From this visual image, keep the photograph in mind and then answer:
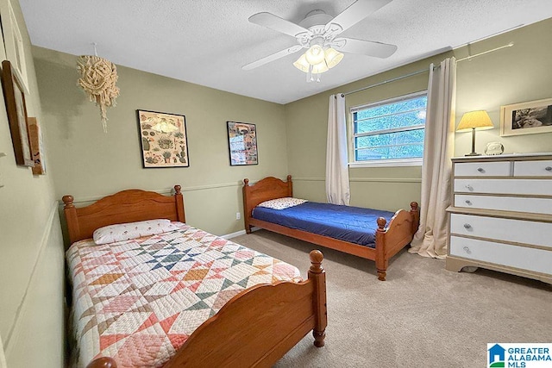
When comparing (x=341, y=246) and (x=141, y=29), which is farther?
(x=341, y=246)

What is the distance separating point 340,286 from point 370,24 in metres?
2.38

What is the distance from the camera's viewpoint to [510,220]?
193cm

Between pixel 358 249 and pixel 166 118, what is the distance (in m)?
2.79

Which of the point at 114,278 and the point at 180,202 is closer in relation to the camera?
the point at 114,278

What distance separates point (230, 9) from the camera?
65.0 inches

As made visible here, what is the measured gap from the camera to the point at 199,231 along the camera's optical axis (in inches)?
91.5

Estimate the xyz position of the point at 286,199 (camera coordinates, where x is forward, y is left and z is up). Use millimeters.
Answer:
(3959, -194, -279)

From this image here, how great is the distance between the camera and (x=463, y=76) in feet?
7.98

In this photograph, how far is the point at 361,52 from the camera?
183cm

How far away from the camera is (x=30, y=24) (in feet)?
5.65

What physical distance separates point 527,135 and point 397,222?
145cm

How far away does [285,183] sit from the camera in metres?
4.27

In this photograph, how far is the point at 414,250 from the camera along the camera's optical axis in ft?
8.93

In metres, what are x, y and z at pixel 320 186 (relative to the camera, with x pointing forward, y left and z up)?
(3.92, -0.79, -0.05)

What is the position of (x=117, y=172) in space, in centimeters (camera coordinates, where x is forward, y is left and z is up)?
(251, 180, 13)

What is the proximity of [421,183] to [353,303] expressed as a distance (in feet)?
5.88

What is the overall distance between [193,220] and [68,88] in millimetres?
1966

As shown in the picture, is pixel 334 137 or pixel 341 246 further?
pixel 334 137

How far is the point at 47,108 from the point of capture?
2.12m

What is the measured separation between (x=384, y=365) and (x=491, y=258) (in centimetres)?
158

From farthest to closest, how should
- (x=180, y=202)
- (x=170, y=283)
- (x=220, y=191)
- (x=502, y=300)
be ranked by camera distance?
(x=220, y=191)
(x=180, y=202)
(x=502, y=300)
(x=170, y=283)

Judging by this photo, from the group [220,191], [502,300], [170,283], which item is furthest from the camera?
[220,191]
